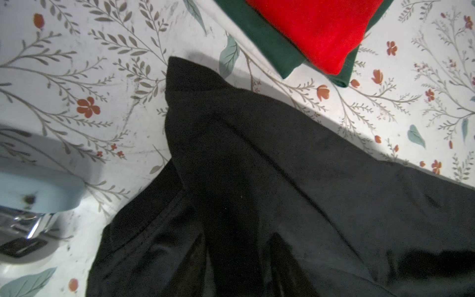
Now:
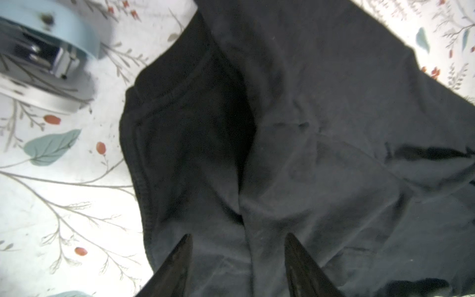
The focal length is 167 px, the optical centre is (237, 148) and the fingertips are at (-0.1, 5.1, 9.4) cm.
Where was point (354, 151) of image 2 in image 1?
[347, 277]
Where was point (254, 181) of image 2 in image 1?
out of view
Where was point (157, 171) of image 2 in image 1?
out of view
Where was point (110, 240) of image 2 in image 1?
out of view
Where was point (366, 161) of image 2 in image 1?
[363, 286]
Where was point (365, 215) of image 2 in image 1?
out of view
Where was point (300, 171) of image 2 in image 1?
out of view
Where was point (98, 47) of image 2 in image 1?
[83, 189]
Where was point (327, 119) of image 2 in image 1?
[311, 249]
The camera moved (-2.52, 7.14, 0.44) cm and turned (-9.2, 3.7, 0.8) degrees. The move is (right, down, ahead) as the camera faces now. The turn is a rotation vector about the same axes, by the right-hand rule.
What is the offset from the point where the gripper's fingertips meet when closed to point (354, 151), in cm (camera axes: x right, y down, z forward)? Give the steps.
Match in image 1: (347, 277)
Lens distortion: small, but non-square pixels can throw off triangulation
Depth: about 14.4 cm
Right of the camera = (x - centre x) * depth / focal length = (354 - 237) * 14.4 / 167 = 10.1 cm
Down from the camera = (y - centre y) * depth / focal length = (151 - 148) * 14.4 / 167 = 0.3 cm
From the fingertips = (right, down, depth) - fingertips = (10.1, 0.3, 14.4) - (-0.1, 5.1, 9.4) = (10.2, -4.8, 5.0) cm
Is that point where the fingertips would close? no
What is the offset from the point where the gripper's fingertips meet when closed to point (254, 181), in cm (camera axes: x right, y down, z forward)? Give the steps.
Match in image 1: out of view, so can't triangulate
Depth: about 13.1 cm
Right of the camera: about 1.3 cm
Down from the camera: about 2.4 cm
From the fingertips = (right, down, depth) - fingertips = (1.3, 2.4, 13.1) - (-0.1, 5.1, 9.4) = (1.4, -2.7, 3.7) cm
Is that point where the fingertips would close? no
